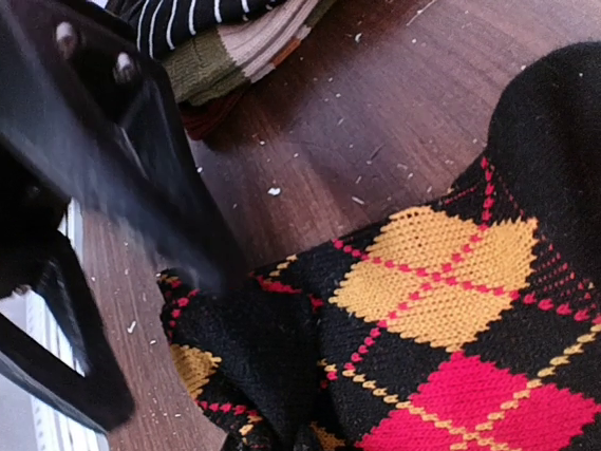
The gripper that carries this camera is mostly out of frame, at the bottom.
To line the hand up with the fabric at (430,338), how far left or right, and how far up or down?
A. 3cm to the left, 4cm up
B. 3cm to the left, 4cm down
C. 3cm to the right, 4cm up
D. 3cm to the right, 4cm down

C

